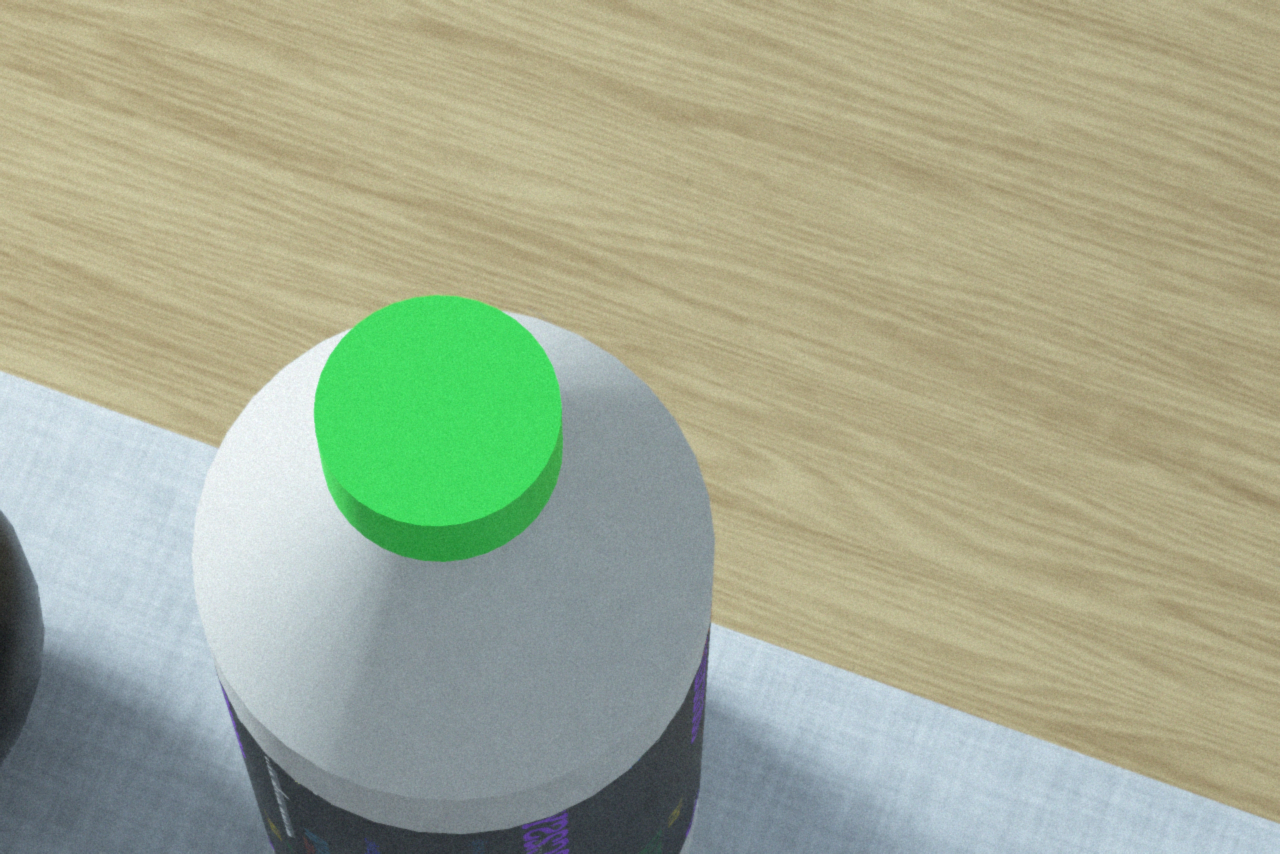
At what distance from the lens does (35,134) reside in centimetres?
158.2

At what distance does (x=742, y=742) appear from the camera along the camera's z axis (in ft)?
2.09

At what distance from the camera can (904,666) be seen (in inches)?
59.22

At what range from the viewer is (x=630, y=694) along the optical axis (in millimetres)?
515

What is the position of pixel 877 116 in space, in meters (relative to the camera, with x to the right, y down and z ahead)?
(0.095, -0.124, 1.587)

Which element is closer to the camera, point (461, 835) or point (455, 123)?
point (461, 835)

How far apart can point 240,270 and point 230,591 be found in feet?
3.46

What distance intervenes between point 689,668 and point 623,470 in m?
0.03

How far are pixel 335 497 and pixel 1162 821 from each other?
19.8 centimetres

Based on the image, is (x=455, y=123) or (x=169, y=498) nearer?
(x=169, y=498)

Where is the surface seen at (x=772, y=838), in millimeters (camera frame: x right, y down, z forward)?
(21, 65, 632)

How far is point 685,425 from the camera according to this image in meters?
1.54

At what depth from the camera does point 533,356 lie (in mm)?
482

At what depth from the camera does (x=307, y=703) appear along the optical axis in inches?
20.14

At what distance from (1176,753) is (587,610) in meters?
1.01

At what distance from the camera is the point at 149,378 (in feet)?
5.07

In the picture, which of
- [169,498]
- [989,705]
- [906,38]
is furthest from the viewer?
[906,38]

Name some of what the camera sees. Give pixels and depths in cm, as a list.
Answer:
- bottle (461, 593): 49.5 cm
